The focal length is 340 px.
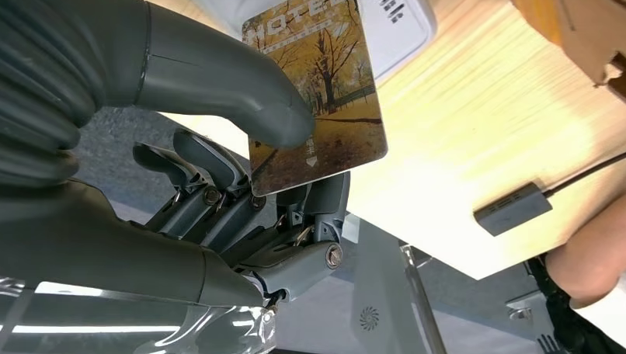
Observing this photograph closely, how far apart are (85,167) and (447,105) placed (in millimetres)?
1255

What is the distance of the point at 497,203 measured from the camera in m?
0.36

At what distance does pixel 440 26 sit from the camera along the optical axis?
8.40 inches

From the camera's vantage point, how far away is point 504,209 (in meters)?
0.36

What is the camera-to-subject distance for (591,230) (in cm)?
42.6

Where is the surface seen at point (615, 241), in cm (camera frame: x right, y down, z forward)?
(36.7, 7.9, 40.4)

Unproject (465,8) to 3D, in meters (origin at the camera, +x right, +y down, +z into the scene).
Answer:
(0.094, -0.104, 0.207)

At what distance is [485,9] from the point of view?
0.686ft

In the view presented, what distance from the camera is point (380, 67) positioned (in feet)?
0.74

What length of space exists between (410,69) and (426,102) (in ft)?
0.11

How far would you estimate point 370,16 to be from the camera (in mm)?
203

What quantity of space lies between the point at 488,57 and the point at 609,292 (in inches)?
16.48

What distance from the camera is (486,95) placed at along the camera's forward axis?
0.26 m

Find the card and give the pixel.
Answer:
[316,92]

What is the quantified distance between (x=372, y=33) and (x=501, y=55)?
9.7cm
